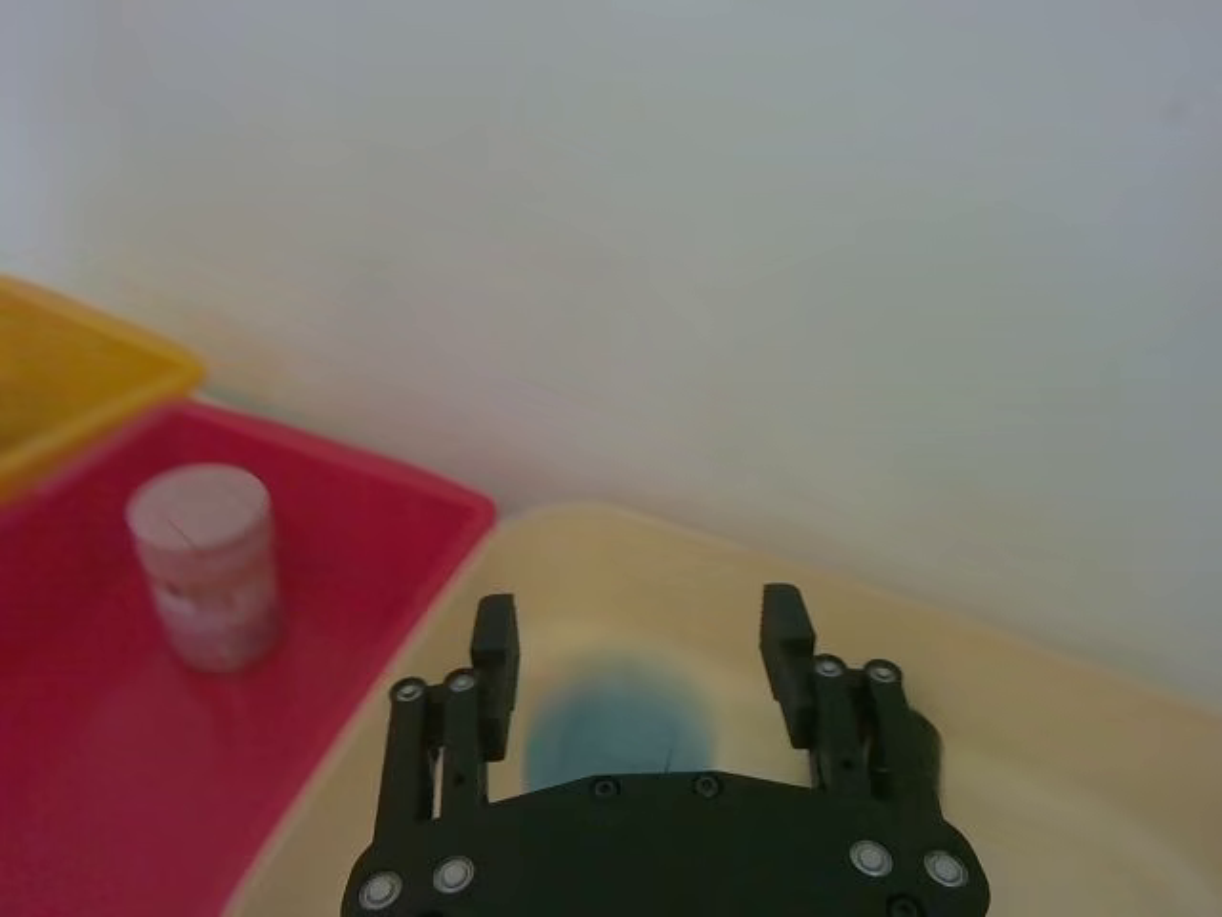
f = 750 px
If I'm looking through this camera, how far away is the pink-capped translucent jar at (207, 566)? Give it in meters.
0.281
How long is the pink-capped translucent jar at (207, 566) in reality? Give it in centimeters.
8.9
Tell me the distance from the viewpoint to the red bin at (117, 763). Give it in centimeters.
28.6
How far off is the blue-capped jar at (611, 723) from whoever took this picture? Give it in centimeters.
33.8
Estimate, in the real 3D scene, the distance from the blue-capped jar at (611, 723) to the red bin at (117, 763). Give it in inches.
7.8
